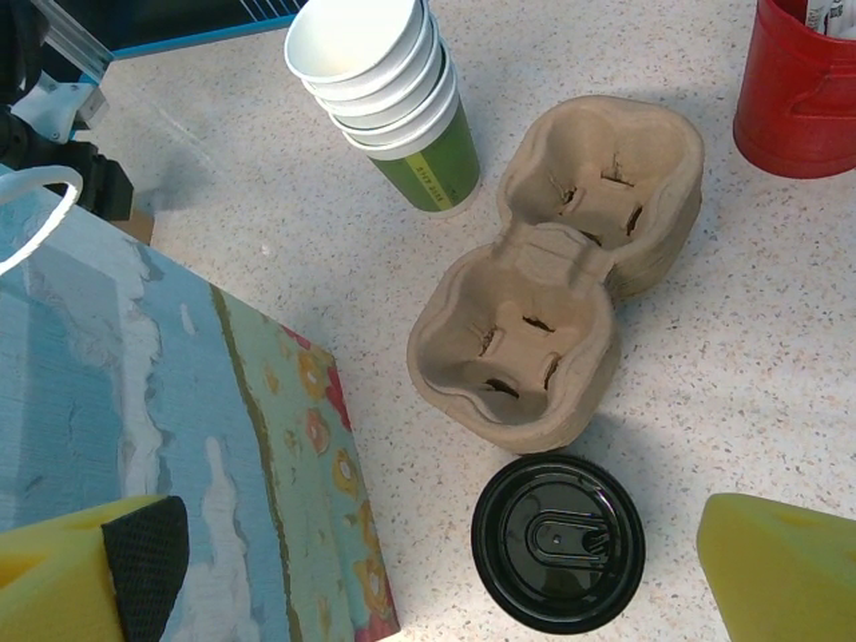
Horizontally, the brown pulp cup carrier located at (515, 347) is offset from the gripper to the right.
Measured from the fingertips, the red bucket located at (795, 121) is 13 in away.
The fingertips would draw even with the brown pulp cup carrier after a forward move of 9 in.
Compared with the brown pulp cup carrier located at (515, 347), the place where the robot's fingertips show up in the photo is lower.
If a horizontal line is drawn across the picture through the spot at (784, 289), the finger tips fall below it.
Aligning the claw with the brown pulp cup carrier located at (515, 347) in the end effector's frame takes 2 in to the right and 3 in down.
